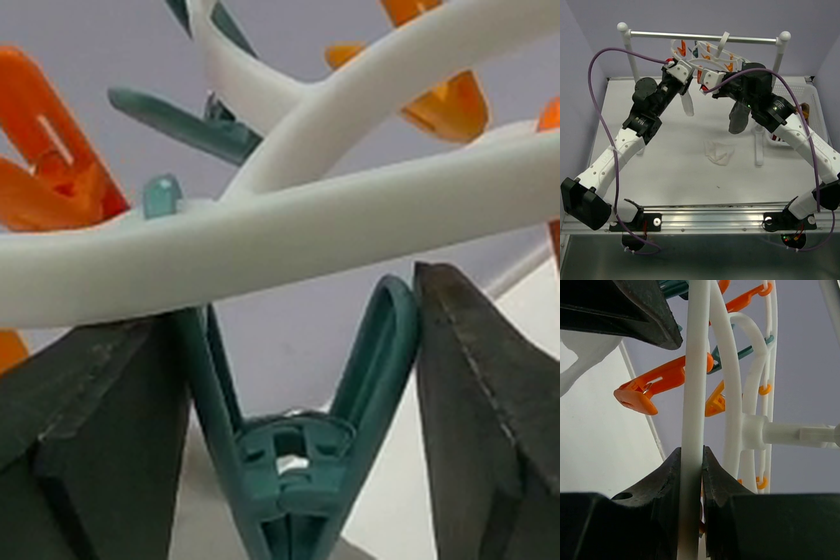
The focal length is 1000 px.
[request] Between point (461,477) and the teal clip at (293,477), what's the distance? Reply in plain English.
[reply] Estimated: 32 mm.
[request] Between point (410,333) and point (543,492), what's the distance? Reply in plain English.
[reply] Estimated: 69 mm.
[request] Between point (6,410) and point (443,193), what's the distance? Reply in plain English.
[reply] Estimated: 53 mm.
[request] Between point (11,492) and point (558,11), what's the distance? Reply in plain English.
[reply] Estimated: 106 mm.
